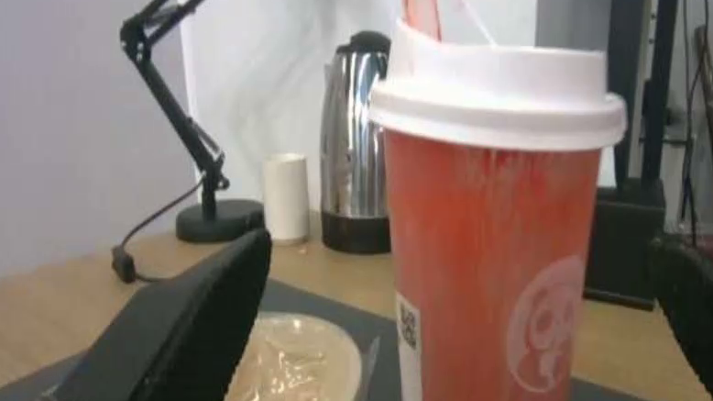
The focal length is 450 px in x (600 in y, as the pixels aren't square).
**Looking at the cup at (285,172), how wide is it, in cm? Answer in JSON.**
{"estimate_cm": 6.5}

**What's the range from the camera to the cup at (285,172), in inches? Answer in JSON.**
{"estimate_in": 26.2}

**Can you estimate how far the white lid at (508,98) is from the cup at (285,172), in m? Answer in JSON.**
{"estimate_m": 0.584}

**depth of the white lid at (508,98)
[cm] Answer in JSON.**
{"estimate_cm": 12.9}

